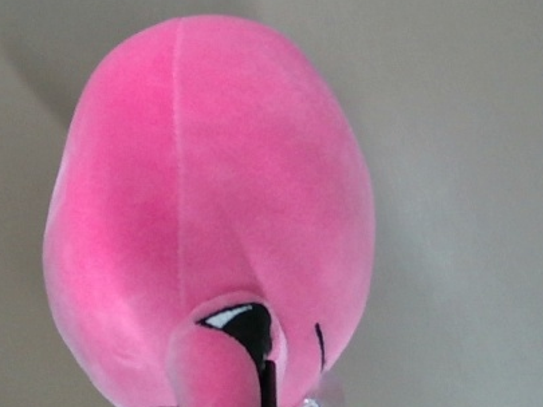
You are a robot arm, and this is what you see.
Give the pixel coordinates of the toy. -> [209, 210]
